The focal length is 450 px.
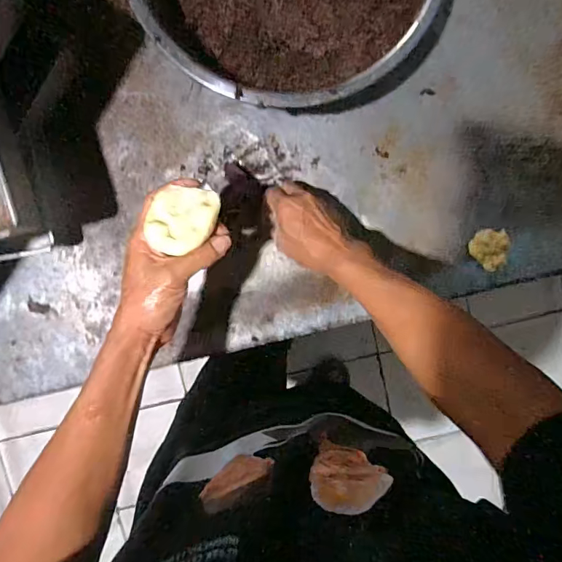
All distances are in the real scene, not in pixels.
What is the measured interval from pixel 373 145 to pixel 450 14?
191 millimetres

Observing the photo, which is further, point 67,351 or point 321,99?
point 67,351

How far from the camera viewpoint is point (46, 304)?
616 millimetres

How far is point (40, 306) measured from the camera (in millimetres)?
614

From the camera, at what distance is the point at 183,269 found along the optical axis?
0.405 metres

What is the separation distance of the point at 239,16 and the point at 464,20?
0.968 feet

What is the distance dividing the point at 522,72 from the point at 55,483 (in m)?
0.717

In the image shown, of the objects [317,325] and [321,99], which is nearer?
[321,99]

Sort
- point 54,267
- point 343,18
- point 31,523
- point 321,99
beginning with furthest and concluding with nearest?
point 54,267, point 343,18, point 321,99, point 31,523

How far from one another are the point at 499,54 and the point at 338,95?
28.6 centimetres

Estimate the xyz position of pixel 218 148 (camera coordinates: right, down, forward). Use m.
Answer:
(-0.082, -0.176, 0.602)

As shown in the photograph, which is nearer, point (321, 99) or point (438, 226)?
point (321, 99)

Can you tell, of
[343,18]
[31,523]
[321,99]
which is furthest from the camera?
[343,18]

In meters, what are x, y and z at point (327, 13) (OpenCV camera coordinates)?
(0.056, -0.320, 0.543)

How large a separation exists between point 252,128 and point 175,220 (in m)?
0.246

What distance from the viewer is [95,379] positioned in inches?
15.43

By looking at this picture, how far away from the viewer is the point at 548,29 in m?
0.601

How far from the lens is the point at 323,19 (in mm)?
544

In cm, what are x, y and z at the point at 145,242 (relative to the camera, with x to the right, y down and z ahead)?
(-12.0, -3.4, 40.2)

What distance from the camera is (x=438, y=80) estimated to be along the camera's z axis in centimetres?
60.7

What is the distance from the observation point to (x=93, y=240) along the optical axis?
0.611 metres

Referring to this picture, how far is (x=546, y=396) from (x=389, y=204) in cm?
34.4

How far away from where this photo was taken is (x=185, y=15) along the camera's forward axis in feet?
1.841
